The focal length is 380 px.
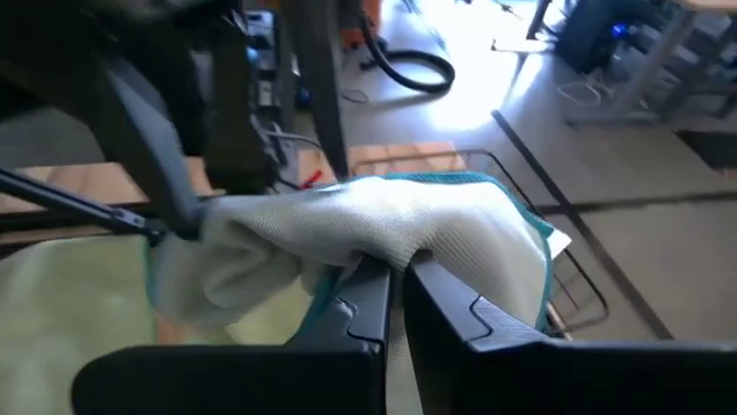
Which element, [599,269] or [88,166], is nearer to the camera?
[88,166]

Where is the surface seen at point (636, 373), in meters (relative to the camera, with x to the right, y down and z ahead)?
(0.025, 0.016, 0.035)

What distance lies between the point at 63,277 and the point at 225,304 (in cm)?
45.7

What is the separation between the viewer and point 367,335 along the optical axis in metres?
0.061

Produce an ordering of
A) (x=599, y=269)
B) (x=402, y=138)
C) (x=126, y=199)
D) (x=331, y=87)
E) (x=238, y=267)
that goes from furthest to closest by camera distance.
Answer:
(x=402, y=138) > (x=599, y=269) > (x=126, y=199) > (x=238, y=267) > (x=331, y=87)

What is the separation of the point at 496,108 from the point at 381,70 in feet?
2.957

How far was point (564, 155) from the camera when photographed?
2311 mm

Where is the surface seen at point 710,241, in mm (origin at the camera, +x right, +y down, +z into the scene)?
(1751, 175, 1910)

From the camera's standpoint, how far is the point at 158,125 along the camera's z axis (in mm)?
118

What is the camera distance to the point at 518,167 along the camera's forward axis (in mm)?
2173

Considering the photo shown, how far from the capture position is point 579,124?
8.505 feet

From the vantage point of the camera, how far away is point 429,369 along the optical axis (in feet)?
0.258

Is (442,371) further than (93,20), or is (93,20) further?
(93,20)

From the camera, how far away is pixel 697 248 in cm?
186.8

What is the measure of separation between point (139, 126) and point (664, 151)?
10.214ft

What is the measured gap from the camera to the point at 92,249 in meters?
0.484

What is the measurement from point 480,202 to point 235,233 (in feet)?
0.264

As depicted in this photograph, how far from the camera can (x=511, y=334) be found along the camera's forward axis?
0.203 ft

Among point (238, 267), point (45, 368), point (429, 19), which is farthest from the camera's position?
point (429, 19)

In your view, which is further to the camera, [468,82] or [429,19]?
[429,19]

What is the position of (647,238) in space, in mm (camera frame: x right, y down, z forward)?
(1404, 154, 1882)

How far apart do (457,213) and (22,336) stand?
1.731ft

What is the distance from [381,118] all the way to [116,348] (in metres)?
2.123
